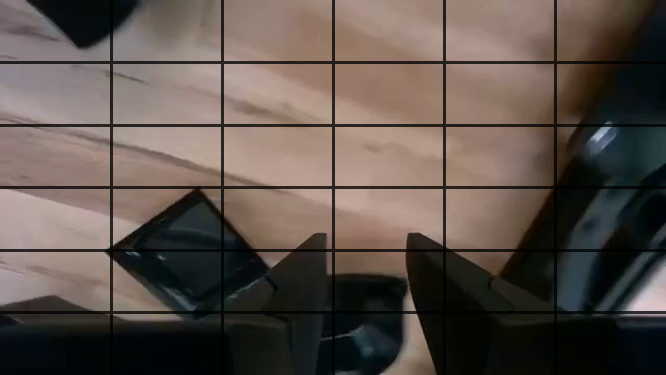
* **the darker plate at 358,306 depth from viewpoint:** 209 millimeters
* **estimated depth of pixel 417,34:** 159 millimeters
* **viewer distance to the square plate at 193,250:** 185 millimeters
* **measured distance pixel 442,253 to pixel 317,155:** 103 millimeters
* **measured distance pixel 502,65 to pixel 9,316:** 276 millimeters
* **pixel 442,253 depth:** 89 millimeters
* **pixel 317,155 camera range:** 178 millimeters
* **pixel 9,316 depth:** 170 millimeters
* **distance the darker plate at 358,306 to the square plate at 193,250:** 103 millimeters
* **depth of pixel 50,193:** 176 millimeters
